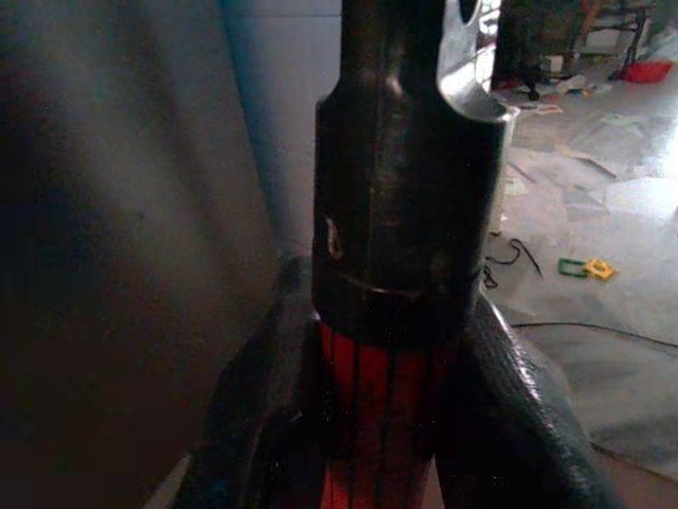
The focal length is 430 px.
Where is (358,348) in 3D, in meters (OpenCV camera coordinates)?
(0.002, 0.014, 0.062)

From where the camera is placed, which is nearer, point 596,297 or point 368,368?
point 368,368

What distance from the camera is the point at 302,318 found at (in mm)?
69

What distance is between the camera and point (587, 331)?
3.255 ft

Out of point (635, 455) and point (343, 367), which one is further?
point (635, 455)

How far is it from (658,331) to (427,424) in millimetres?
1155

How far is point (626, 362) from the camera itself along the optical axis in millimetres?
918

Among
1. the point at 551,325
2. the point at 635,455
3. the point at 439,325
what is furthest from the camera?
the point at 551,325

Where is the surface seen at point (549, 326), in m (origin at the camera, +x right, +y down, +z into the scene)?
(0.487, 0.173, 1.017)

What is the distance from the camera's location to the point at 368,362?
0.062m

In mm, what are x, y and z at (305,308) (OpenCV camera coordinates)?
(-6, 9, 71)

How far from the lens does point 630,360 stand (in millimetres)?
921

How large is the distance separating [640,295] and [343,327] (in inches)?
49.37

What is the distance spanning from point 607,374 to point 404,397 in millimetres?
1022

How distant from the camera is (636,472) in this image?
74.8cm

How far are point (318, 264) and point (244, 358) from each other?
18mm

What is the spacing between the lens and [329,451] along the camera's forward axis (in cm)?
7.3

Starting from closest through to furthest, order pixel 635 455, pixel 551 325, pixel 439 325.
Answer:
pixel 439 325, pixel 635 455, pixel 551 325

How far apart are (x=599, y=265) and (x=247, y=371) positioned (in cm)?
130.9

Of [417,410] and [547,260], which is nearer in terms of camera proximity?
[417,410]

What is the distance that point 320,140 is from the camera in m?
0.060

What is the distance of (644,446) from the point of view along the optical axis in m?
0.783
